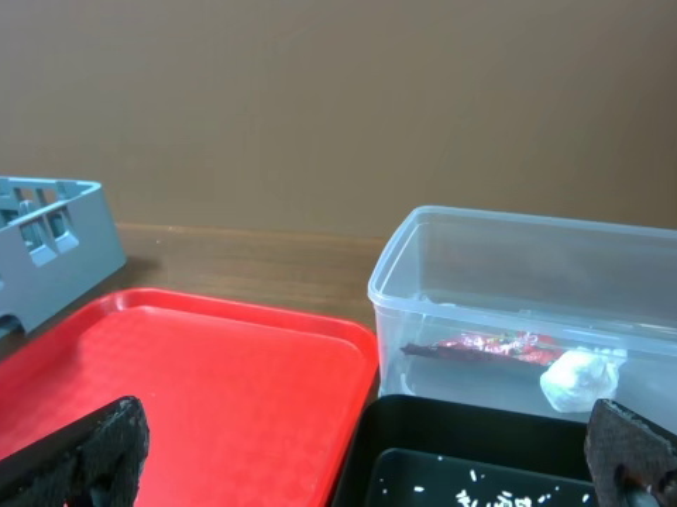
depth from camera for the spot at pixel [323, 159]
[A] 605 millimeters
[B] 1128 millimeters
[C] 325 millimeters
A

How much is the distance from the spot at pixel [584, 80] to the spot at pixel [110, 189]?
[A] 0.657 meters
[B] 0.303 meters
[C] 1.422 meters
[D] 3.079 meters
A

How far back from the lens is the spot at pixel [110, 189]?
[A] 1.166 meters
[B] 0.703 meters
B

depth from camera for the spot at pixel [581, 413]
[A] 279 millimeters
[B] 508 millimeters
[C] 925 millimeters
A

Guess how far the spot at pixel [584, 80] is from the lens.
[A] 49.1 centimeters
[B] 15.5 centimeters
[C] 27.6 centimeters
A

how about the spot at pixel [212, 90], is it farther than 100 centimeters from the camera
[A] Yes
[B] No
B

